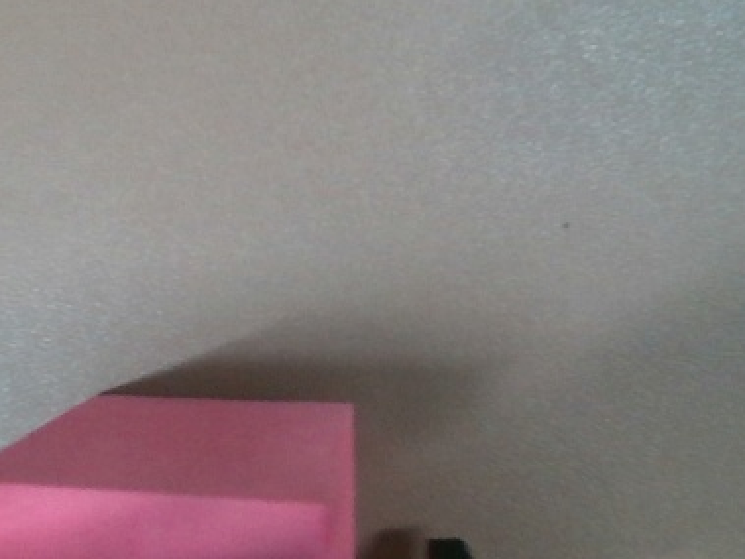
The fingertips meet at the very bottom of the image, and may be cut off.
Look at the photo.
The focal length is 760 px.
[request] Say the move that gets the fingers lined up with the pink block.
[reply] Move the gripper 0.6 centimetres to the left and 2.7 centimetres up.
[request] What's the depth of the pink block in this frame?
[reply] Its depth is about 10.8 centimetres.
